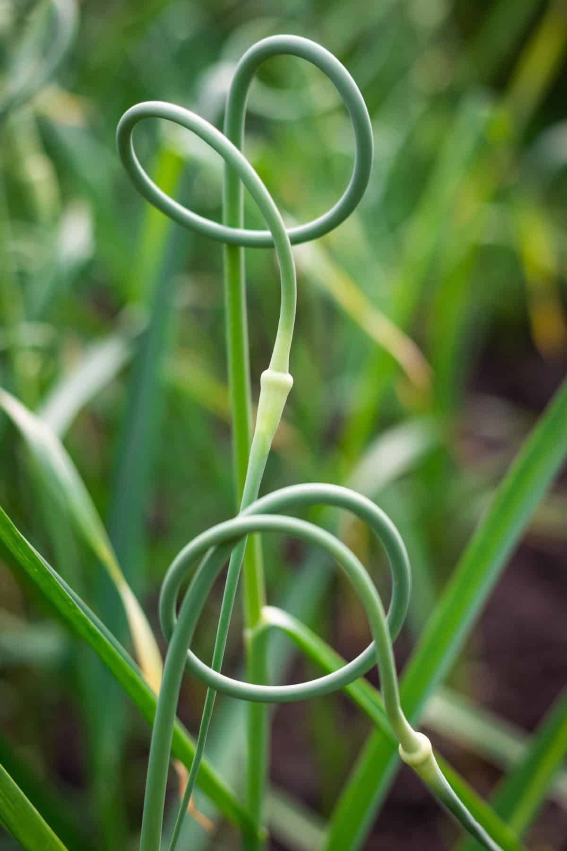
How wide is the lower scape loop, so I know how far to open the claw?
2.9 inches
